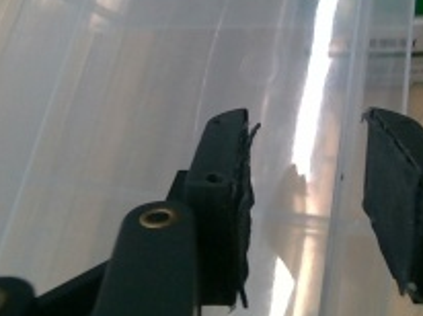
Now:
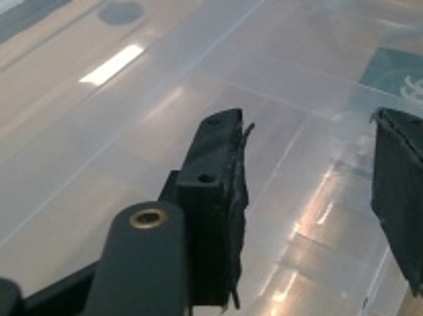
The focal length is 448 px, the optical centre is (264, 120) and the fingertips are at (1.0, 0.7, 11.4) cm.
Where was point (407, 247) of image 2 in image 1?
[396, 246]
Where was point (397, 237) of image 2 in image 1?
[386, 236]
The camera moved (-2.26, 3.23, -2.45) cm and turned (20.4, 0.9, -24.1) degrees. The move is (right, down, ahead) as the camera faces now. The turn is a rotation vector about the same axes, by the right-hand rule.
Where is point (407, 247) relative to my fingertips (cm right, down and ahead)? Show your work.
Match in image 1: (396, 246)
Lens distortion: small
Corrected for the turn = (396, 246) rotated by (-20.4, -0.9, 24.1) degrees = (302, 496)
Shift in y = 496 - 247 = 249 px
Pixels from centre = 496 - 120 = 376 px
Depth = (focal length * move down - pixels from centre * move ahead) / shift = (448 * 3.23 - 376 * (-2.45)) / 249 = (1447.04 - (-921.2)) / 249 = 2368.24 / 249 = 9.5 cm
Right of the camera = (x - centre x) * depth / focal length = (407 - 264) * 9.5 / 448 = 3.0 cm
Down from the camera = (y - centre y) * depth / focal length = (247 - 120) * 9.5 / 448 = 2.7 cm
From the fingertips = (right, down, depth) - fingertips = (3.0, 2.7, 9.5) - (1.0, 0.7, 11.4) = (2.0, 2.0, -1.9) cm
Would the fingertips close on that exact spot? maybe
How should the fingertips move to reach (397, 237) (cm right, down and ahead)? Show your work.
Match in image 1: (386, 236)
Lens distortion: small
Corrected for the turn = (386, 236) rotated by (-20.4, -0.9, 24.1) degrees = (295, 477)
Shift in y = 477 - 237 = 240 px
Pixels from centre = 477 - 120 = 357 px
Depth = (focal length * move down - pixels from centre * move ahead) / shift = (448 * 3.23 - 357 * (-2.45)) / 240 = (1447.04 - (-874.65)) / 240 = 2321.69 / 240 = 9.7 cm
Right of the camera = (x - centre x) * depth / focal length = (397 - 264) * 9.7 / 448 = 2.9 cm
Down from the camera = (y - centre y) * depth / focal length = (237 - 120) * 9.7 / 448 = 2.5 cm
From the fingertips = (right, down, depth) - fingertips = (2.9, 2.5, 9.7) - (1.0, 0.7, 11.4) = (1.9, 1.8, -1.7) cm
Would the fingertips close on that exact spot? maybe
